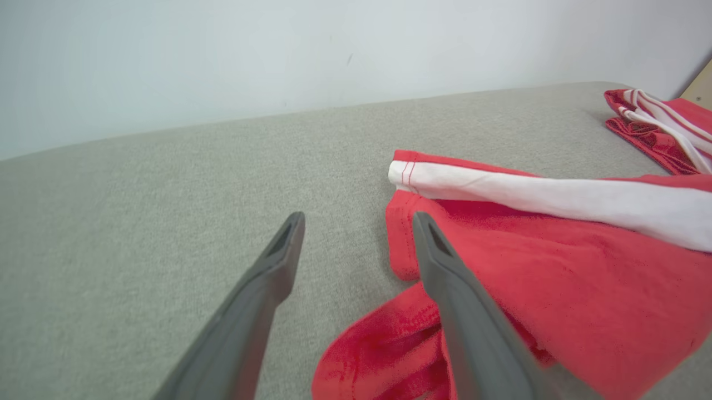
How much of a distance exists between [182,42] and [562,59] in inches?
30.11

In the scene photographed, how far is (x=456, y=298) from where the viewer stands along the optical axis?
0.069m

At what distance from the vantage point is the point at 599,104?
0.375 metres

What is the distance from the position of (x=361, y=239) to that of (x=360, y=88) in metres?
0.388

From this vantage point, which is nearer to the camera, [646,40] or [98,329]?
[98,329]

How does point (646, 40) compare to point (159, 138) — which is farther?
point (646, 40)

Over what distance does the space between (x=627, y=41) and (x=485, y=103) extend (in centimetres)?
63.1

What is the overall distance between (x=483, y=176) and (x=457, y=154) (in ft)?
0.307

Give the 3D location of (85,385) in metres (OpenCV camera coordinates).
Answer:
(-0.125, 0.091, 0.118)

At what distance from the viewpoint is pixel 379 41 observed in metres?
0.450

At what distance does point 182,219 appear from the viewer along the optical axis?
7.33 inches

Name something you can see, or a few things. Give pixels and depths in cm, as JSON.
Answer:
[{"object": "garment", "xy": [555, 267], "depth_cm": 12.7}]

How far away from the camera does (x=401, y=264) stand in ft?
0.507

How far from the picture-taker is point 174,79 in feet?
1.277

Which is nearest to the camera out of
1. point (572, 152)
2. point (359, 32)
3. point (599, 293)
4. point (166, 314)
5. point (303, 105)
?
point (599, 293)

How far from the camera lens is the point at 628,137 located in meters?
0.292

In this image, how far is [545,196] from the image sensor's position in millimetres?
147

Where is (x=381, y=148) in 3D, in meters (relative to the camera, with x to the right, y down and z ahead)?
(0.027, -0.041, 0.254)
